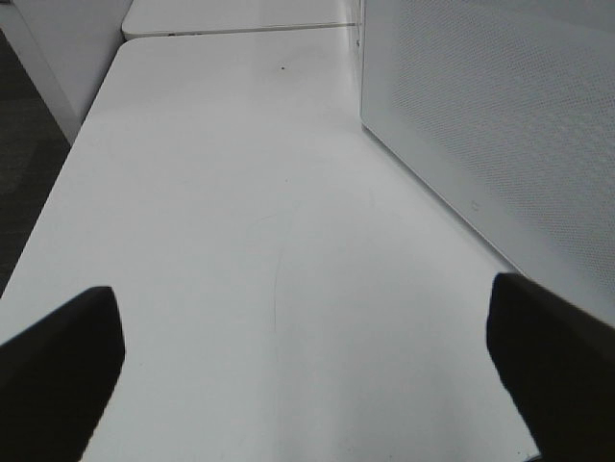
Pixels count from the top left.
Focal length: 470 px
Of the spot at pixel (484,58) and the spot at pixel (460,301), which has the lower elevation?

spot at pixel (460,301)

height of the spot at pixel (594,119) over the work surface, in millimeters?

170

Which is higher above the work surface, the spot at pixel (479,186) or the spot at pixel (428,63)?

spot at pixel (428,63)

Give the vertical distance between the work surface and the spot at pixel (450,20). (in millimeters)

178

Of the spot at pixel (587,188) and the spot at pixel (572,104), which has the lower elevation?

spot at pixel (587,188)

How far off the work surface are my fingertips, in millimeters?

250

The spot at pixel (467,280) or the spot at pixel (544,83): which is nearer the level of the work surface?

spot at pixel (467,280)

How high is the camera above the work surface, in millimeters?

362

